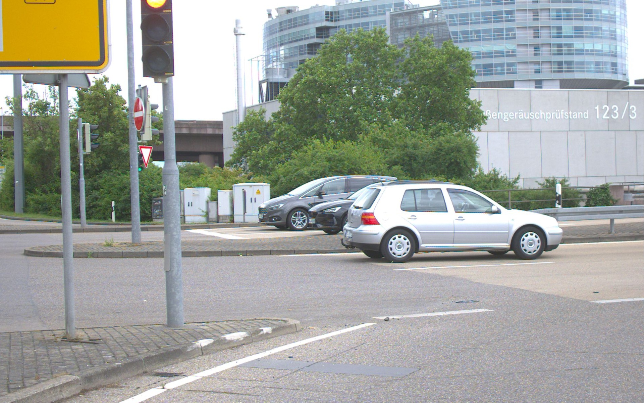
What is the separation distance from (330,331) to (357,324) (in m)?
0.72

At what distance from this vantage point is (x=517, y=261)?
832 inches

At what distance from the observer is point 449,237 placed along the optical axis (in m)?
20.9

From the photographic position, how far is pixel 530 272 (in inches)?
750

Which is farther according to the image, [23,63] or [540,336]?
[540,336]

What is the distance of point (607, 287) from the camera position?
16244mm

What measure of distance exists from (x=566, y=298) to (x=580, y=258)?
7.25 m

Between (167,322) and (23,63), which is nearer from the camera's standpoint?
(23,63)

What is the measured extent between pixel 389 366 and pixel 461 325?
2.95m

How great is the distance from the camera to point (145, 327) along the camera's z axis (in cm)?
1245

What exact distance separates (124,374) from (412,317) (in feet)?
17.5

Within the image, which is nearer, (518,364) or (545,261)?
(518,364)

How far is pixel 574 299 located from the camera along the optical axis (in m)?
14.8

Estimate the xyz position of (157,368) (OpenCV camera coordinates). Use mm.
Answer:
(-1260, 1316, 8912)

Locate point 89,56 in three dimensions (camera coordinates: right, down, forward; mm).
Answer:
(-2049, -1237, 10197)

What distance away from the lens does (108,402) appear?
7.74 m

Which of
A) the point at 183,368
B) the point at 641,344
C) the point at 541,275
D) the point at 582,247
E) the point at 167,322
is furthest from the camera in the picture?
the point at 582,247

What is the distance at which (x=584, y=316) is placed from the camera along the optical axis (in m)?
13.0

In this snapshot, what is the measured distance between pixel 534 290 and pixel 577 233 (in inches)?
506

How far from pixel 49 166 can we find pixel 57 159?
613 mm

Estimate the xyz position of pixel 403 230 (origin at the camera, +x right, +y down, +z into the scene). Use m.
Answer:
(1.51, 0.59, 20.74)

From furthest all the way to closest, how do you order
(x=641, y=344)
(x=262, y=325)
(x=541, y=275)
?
1. (x=541, y=275)
2. (x=262, y=325)
3. (x=641, y=344)

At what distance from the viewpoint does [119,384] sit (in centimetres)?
828
